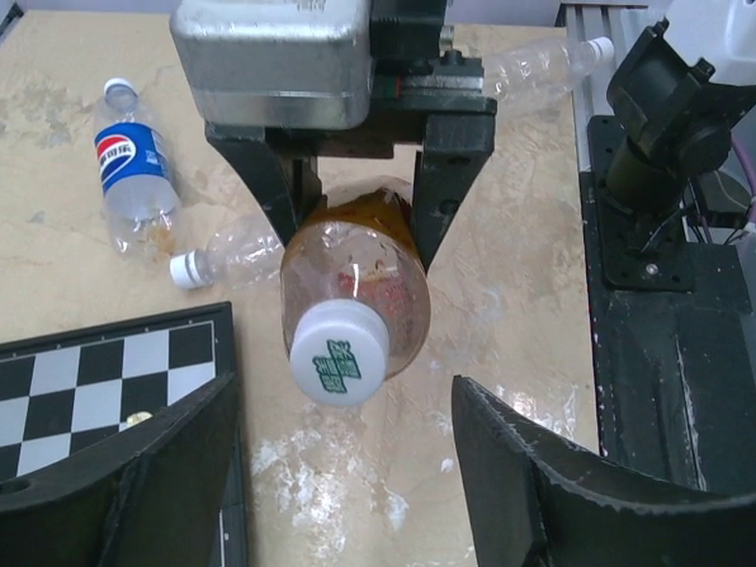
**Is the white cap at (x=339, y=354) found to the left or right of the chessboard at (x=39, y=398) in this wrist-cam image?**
Right

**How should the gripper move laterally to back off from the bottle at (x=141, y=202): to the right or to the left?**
Right

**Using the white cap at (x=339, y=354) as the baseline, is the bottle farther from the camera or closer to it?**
Farther

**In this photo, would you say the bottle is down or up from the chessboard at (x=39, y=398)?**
Up

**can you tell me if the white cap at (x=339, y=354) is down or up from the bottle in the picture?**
Down

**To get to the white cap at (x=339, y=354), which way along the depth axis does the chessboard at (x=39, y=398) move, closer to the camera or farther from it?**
Closer

